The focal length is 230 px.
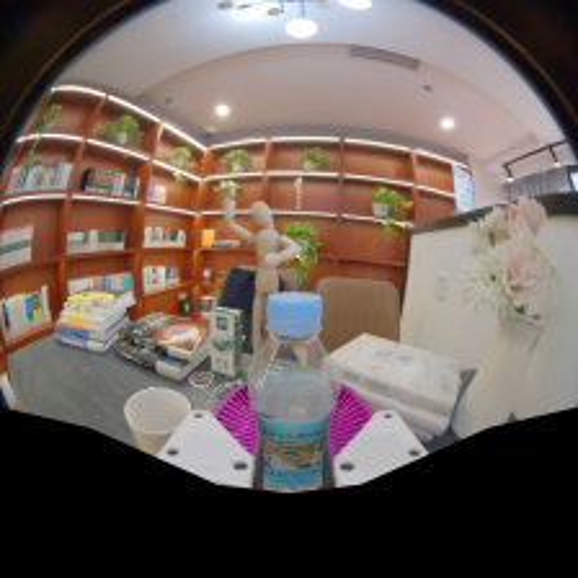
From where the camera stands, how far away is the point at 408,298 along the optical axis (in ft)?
3.62

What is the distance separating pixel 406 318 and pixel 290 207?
1759mm

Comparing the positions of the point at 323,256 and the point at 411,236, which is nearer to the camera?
the point at 411,236

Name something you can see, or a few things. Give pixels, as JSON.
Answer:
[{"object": "table", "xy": [78, 388]}]

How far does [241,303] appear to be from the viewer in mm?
1065

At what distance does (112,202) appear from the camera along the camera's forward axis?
4.277 feet

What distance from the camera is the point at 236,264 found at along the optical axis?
266.4 centimetres

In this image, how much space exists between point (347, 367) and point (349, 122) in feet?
8.03

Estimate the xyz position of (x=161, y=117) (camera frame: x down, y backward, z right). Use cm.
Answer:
(-165.4, -139.3, -125.4)

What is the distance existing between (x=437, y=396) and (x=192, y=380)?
0.42m

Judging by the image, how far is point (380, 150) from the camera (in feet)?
6.66

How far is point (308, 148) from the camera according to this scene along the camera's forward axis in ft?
7.22

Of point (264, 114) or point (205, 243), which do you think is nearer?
point (264, 114)

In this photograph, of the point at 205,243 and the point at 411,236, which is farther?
the point at 205,243

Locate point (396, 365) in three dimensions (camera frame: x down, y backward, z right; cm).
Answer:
(13.0, -33.4, 17.8)

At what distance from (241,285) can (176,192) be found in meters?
1.89

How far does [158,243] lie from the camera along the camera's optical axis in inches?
78.90

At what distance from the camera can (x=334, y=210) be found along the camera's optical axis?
2.27 m
